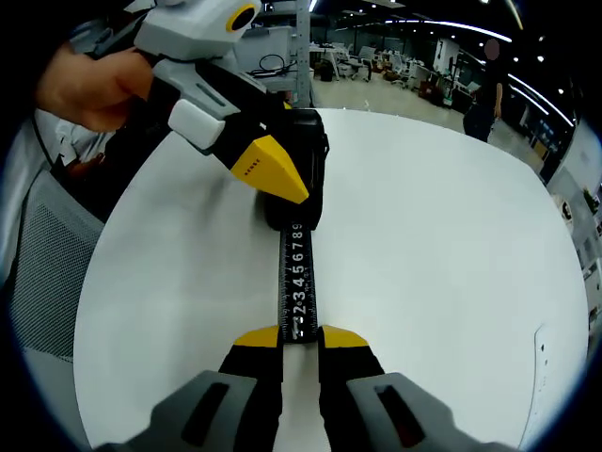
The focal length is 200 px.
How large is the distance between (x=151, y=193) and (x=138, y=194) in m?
0.033

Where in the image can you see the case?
[299, 169]

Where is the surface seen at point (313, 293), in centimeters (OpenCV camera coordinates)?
(0.6, 3.9, 12.2)

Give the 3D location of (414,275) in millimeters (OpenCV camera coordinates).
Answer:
(91, 36, 146)

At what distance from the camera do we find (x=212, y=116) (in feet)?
0.271

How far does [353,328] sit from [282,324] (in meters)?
0.051

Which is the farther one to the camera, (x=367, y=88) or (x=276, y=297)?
(x=367, y=88)

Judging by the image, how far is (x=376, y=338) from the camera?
0.393 feet

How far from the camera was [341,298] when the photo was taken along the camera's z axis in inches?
5.42

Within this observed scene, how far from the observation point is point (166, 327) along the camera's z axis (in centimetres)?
11.9

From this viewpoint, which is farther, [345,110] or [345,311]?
[345,110]

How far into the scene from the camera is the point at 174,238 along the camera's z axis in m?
0.167

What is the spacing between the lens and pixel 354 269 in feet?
0.494

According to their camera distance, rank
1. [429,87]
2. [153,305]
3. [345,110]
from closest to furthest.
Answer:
[153,305] → [345,110] → [429,87]

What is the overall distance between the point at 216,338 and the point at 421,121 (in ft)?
1.646

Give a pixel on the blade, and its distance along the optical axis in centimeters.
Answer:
(299, 283), 12.4 centimeters

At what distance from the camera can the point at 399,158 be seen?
239 mm

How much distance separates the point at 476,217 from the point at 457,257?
0.086 meters

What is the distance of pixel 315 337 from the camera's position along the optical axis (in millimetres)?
106
